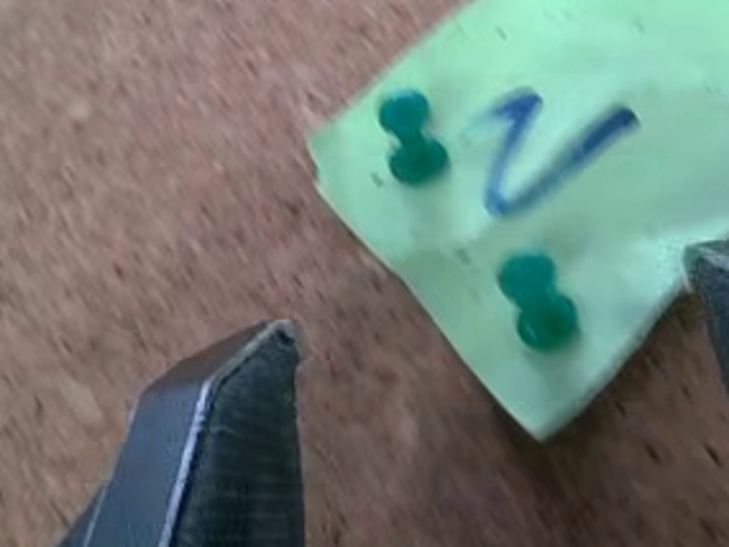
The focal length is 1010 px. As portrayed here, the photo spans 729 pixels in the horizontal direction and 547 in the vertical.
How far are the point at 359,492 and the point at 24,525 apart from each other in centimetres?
4.4

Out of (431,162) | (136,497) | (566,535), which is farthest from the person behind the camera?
(431,162)

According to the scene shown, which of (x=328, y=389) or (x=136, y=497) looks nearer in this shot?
(x=136, y=497)

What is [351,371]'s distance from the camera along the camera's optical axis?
0.435ft

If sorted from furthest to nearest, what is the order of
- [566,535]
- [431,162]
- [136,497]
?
[431,162] > [566,535] > [136,497]

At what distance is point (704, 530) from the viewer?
0.374 ft

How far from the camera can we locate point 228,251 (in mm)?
143

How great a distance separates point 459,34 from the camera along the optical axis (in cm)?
15.1

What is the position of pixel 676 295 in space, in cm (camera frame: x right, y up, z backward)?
(4.0, -0.3, -12.7)

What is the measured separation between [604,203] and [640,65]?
0.076ft

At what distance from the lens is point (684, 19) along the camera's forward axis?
0.472 ft

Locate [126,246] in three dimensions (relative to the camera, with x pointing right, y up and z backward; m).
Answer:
(-0.034, 0.004, -0.146)

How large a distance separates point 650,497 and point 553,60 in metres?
0.064

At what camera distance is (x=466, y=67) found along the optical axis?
147mm

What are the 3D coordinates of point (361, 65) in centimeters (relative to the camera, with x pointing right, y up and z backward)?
(0.0, 3.2, -15.3)

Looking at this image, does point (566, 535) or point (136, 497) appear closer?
point (136, 497)

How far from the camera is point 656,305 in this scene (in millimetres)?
125

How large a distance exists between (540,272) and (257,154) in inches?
1.90

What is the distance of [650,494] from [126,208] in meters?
0.084

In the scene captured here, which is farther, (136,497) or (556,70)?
(556,70)

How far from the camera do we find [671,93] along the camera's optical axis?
0.452 ft

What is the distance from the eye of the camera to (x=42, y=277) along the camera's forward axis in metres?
0.146

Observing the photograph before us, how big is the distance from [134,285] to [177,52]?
41 mm
